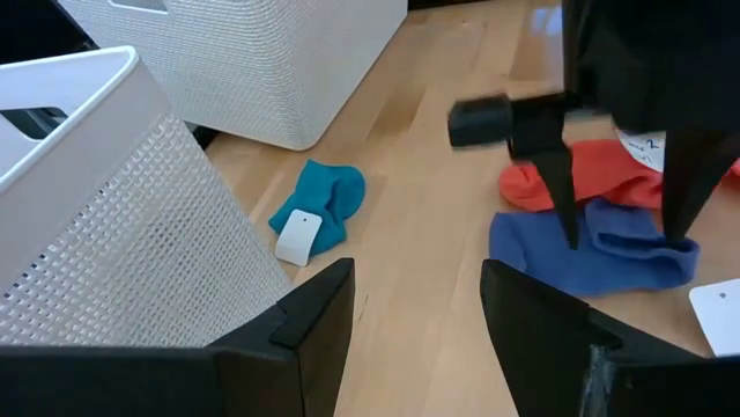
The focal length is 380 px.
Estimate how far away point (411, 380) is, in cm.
25.3
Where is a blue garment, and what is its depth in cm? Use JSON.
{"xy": [626, 260], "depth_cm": 25.4}
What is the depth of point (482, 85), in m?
0.431
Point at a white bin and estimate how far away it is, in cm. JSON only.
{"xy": [140, 266], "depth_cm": 16.8}
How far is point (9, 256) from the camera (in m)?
0.121
